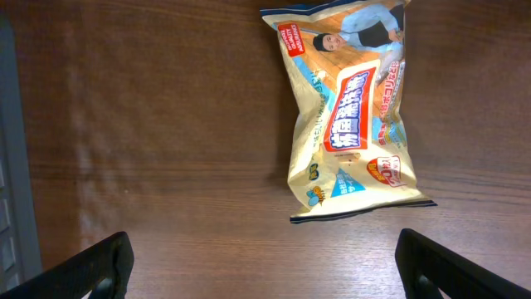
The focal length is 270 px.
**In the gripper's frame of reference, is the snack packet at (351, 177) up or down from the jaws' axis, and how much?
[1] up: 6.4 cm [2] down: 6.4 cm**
[2] down: 6.4 cm

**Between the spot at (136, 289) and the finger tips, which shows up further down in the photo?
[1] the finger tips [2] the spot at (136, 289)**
[2] the spot at (136, 289)

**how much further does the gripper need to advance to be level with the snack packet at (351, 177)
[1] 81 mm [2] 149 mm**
[2] 149 mm

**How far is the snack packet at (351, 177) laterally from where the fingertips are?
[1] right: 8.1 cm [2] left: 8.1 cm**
[1] right: 8.1 cm

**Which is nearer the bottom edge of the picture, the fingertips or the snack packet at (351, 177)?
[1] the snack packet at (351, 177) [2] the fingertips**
[2] the fingertips

